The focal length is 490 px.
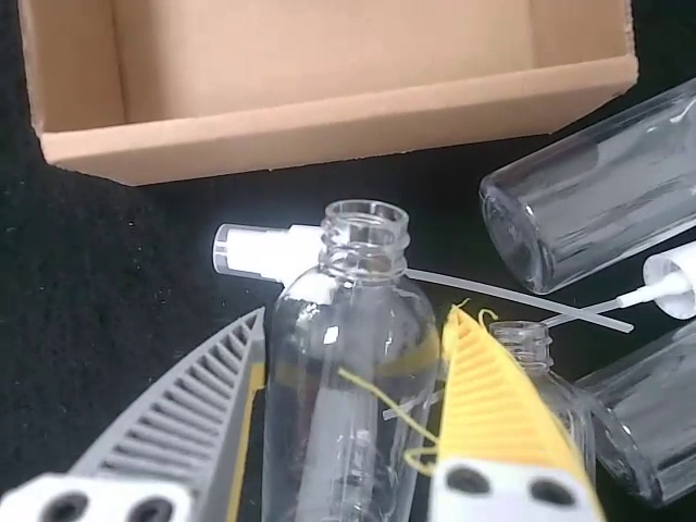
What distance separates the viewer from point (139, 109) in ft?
0.616

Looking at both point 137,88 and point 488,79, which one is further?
point 137,88

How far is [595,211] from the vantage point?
153 millimetres

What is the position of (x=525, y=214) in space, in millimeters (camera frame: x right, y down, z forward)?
(59, -12, 153)

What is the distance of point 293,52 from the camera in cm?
18.8

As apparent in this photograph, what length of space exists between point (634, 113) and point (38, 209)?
0.215 metres

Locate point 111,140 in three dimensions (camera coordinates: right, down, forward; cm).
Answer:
(-5.8, -3.0, 12.9)

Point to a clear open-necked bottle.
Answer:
[348, 413]

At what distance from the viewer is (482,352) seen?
114 millimetres

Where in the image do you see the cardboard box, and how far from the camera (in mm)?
[327,121], 128 mm

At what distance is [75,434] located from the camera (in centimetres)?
18.3

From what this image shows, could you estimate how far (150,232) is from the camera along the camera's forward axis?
18.6cm

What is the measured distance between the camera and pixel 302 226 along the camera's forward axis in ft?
0.567

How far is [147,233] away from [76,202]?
1.17 inches

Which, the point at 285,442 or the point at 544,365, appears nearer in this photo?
the point at 285,442

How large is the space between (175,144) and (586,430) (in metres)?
0.147

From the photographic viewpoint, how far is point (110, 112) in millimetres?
175

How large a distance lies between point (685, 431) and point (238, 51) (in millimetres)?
201

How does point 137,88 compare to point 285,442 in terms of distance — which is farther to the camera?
point 137,88
